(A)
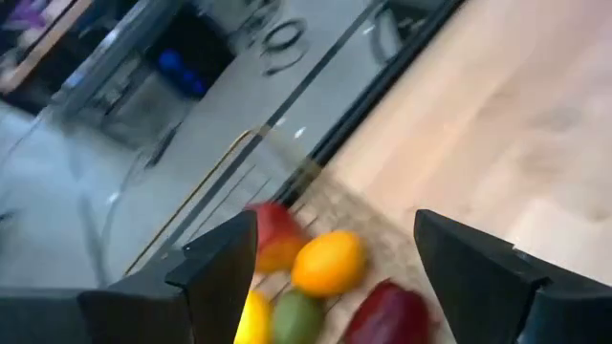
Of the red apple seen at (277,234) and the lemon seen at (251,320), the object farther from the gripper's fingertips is the lemon.
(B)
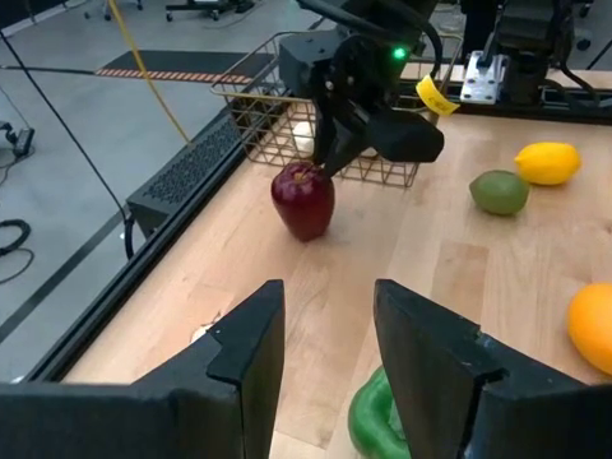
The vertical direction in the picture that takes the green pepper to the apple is up.
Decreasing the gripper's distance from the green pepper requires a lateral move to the right.
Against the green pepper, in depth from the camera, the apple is farther.
